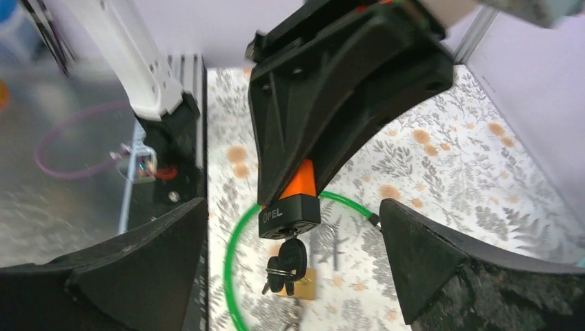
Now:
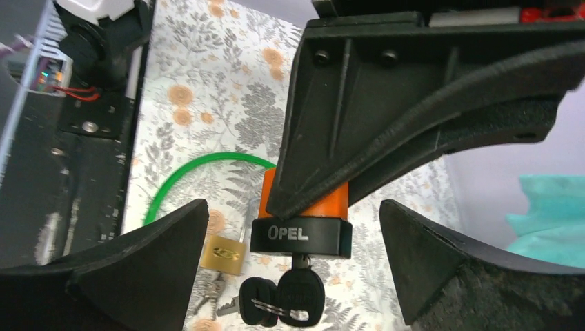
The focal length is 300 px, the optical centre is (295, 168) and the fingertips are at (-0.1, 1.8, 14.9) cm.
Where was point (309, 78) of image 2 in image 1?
[265, 105]
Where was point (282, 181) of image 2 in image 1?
[262, 180]
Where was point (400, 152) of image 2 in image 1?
[343, 134]
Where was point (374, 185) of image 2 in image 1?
[334, 165]
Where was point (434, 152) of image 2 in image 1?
[368, 124]
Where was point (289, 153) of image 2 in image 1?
[263, 160]
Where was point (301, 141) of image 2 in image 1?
[268, 149]
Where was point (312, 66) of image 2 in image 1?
[265, 97]
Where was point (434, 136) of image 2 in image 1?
[364, 114]
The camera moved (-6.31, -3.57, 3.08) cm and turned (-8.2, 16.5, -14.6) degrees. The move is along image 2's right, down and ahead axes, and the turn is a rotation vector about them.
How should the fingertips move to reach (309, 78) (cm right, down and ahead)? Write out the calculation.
In image 1: (265, 105)
Lens distortion: small
Without the rotation = (265, 105) rotated by (8.2, -16.5, 14.6) degrees = (195, 35)
Shift in x = 195 - 309 = -114 px
Pixels from centre = 195 - 295 = -100 px
Depth = (focal length × move right - pixels from centre × move ahead) / shift = (300 × (-6.31) - (-100) × 3.08) / (-114) = (-1893 - (-308)) / (-114) = -1585 / (-114) = 13.9 cm
Right of the camera = (x - centre x) × depth / focal length = (309 - 295) × 13.9 / 300 = 0.6 cm
Down from the camera = (y - centre y) × depth / focal length = (78 - 168) × 13.9 / 300 = -4.2 cm
Offset = (right, down, depth) - fingertips = (0.6, -4.2, 13.9) - (-0.1, 1.8, 14.9) = (0.7, -6.0, -1.0) cm
Is that point where the fingertips would close? no
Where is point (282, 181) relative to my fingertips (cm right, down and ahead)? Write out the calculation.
In image 1: (262, 180)
Lens distortion: small
Without the rotation = (262, 180) rotated by (8.2, -16.5, 14.6) degrees = (173, 115)
Shift in x = 173 - 282 = -109 px
Pixels from centre = 173 - 295 = -122 px
Depth = (focal length × move right - pixels from centre × move ahead) / shift = (300 × (-6.31) - (-122) × 3.08) / (-109) = (-1893 - (-375.76)) / (-109) = -1517.24 / (-109) = 13.9 cm
Right of the camera = (x - centre x) × depth / focal length = (282 - 295) × 13.9 / 300 = -0.6 cm
Down from the camera = (y - centre y) × depth / focal length = (181 - 168) × 13.9 / 300 = 0.6 cm
Offset = (right, down, depth) - fingertips = (-0.6, 0.6, 13.9) - (-0.1, 1.8, 14.9) = (-0.5, -1.2, -1.0) cm
Is that point where the fingertips would close? maybe
